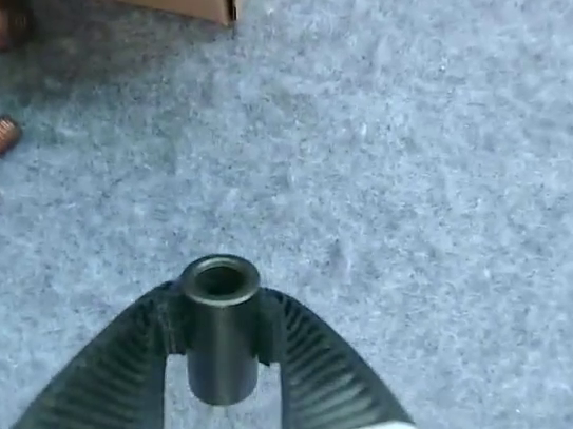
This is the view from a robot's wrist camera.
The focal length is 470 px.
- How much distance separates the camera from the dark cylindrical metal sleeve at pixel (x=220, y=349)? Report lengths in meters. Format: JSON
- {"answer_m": 0.112}
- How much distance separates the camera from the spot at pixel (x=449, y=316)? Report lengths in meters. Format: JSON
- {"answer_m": 0.161}
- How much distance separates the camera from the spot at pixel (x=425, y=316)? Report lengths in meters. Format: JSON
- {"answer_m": 0.161}
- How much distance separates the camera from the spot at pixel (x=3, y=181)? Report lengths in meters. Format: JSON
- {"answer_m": 0.164}
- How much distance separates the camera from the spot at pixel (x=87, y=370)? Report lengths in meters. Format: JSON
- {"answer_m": 0.092}
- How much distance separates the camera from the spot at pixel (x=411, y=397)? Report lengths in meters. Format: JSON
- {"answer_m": 0.160}
